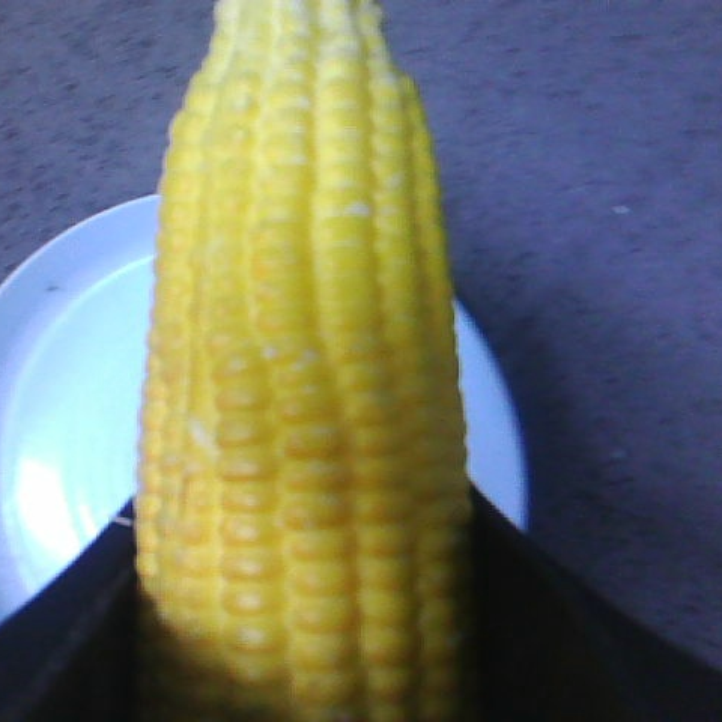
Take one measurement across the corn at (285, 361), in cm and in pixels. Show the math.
Physical size ≈ 3.9 cm
Edges: (149, 361), (458, 361)
Apparent size = 458 - 149 = 309 px
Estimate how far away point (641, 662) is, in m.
0.066
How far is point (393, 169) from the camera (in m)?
0.092
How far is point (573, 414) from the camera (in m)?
0.242
